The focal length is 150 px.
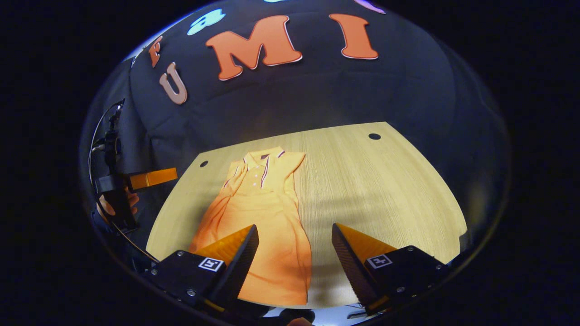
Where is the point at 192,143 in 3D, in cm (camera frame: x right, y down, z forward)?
(-61.6, -16.8, 75.3)

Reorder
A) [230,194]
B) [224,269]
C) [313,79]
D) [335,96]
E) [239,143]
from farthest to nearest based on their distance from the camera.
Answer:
[239,143], [335,96], [313,79], [230,194], [224,269]

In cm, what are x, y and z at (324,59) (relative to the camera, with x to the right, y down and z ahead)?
(12.2, -44.0, 38.0)

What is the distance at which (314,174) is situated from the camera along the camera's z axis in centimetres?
41.8

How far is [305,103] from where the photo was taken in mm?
548

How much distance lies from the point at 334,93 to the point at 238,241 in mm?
606

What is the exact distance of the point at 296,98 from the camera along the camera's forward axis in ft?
1.73

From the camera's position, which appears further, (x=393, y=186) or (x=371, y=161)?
(x=371, y=161)

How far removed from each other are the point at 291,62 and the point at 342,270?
684mm

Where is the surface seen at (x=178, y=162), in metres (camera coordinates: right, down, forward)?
(-0.758, -0.035, 0.764)

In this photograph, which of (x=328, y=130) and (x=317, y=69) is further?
(x=328, y=130)

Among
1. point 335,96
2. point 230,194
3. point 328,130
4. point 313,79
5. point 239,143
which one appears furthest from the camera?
point 239,143

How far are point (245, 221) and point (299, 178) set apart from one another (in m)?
0.20

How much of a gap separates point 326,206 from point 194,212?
0.40 meters

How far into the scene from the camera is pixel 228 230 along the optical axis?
30.4cm

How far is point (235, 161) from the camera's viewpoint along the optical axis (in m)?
0.56

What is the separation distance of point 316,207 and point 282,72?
52.6cm

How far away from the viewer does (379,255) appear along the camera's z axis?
7.0cm

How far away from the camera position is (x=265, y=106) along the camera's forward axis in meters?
0.56

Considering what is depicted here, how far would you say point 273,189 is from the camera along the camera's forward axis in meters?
0.39

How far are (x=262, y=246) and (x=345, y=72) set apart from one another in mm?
673

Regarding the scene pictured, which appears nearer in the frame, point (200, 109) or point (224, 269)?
point (224, 269)

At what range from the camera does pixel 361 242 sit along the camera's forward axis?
9.3 centimetres
